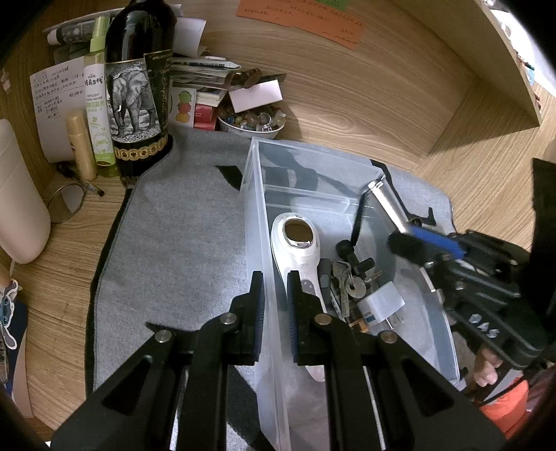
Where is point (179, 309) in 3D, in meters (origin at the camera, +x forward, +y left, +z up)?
(0.150, 0.080, -0.070)

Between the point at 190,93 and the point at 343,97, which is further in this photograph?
the point at 343,97

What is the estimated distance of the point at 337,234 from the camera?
250mm

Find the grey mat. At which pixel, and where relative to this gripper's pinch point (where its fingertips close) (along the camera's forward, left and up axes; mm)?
(173, 226), offset (64, 104, 33)

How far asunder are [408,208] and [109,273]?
452 millimetres

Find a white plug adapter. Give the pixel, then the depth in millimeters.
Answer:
[381, 303], 170 millimeters

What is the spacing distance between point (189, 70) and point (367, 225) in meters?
0.295

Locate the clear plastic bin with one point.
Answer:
[255, 208]

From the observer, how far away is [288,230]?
187 millimetres

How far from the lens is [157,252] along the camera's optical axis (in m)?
0.173

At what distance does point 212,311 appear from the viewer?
159 mm

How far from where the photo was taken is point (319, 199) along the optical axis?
0.851 ft

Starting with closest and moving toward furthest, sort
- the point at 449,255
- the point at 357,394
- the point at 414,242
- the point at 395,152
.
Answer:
the point at 357,394, the point at 449,255, the point at 414,242, the point at 395,152

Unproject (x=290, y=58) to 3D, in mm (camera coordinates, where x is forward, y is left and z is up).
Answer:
(273, -20, 275)

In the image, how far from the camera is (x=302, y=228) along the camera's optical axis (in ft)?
0.631

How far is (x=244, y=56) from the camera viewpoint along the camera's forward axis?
0.862ft

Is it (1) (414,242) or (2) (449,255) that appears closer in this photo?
(2) (449,255)

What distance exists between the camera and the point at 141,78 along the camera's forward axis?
121 millimetres

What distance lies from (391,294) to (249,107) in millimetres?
290

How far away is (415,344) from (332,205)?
0.207 meters
